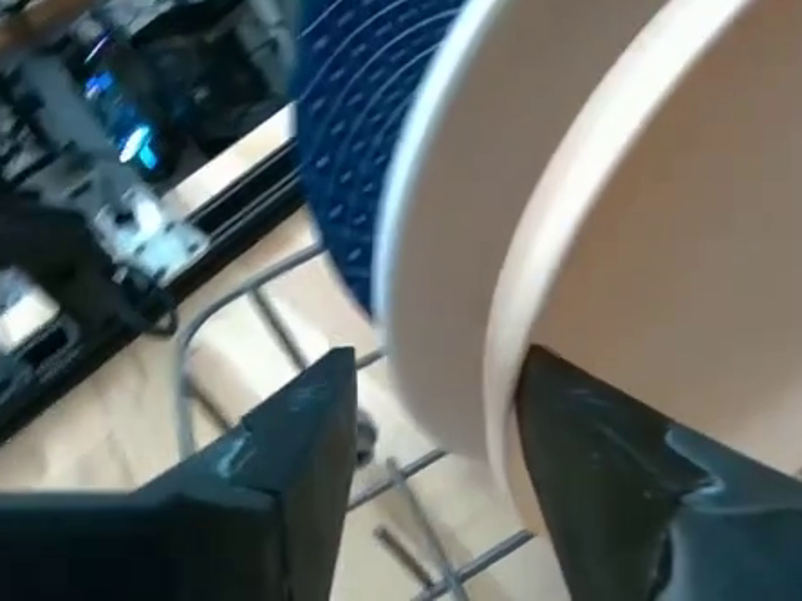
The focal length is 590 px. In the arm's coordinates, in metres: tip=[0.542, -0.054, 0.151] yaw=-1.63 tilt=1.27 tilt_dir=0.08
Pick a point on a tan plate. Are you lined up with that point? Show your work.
Tan plate: pixel (560, 6)
Going straight down, the gripper lands: below the image
Error right in the image ≈ 0.040 m
Error up in the image ≈ 0.030 m
Image right, in the arm's axes = (cos(yaw), sin(yaw)) = (cos(-1.63), sin(-1.63)) = (-0.059, -0.998)
Image up, in the arm's axes = (-sin(yaw), cos(yaw)) = (0.998, -0.059)
Move = error right × image right + error up × image up = 0.040 × (-0.059, -0.998) + 0.030 × (0.998, -0.059) = (0.028, -0.042) m
Goal = tip + move = (0.542, -0.054) + (0.028, -0.042) = (0.570, -0.096) m
Length of the move = √(0.028² + (-0.042)²) = 0.050 m
Lined up (within 0.02 m)? 0.050 ≥ 0.02, so no
